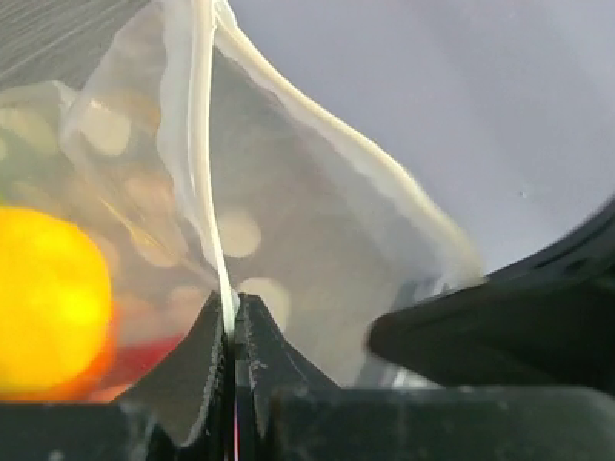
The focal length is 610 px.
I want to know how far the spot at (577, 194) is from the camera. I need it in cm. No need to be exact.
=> 58cm.
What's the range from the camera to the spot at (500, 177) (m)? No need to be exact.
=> 0.60m.
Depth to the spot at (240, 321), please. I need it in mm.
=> 123mm.
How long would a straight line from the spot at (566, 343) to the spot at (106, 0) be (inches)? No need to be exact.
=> 17in.
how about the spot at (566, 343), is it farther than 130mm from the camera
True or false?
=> True.
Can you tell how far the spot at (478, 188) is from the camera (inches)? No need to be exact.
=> 24in.
